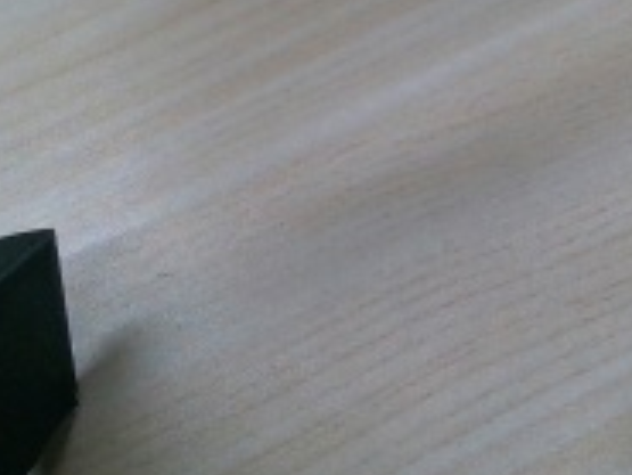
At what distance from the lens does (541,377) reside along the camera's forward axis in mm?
137

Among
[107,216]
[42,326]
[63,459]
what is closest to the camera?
[42,326]

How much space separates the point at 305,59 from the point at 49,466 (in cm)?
10.0

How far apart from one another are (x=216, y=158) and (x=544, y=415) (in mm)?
85

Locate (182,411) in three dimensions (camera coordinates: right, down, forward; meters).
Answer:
(-0.024, 0.032, 0.138)

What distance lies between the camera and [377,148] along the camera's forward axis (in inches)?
6.31

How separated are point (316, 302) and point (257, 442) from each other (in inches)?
1.12

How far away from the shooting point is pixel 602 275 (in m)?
0.145

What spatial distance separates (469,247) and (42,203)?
8.9 cm

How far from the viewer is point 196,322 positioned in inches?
5.73

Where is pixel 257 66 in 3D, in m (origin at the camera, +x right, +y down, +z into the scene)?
(-0.013, -0.039, 0.171)

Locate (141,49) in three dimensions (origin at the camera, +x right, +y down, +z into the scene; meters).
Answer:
(-0.040, -0.044, 0.175)

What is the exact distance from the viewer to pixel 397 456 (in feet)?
0.435

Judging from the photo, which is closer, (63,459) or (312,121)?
(63,459)

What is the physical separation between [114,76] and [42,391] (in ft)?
0.310

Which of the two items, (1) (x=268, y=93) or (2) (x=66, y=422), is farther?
(1) (x=268, y=93)

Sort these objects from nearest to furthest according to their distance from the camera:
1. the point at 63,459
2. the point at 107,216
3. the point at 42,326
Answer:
the point at 42,326
the point at 63,459
the point at 107,216

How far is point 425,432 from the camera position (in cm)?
13.4

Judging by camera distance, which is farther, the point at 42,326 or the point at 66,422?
the point at 66,422

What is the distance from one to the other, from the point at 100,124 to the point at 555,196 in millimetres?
100

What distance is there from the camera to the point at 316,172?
0.159 metres

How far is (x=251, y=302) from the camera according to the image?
147mm

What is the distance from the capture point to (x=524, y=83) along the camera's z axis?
0.166 metres
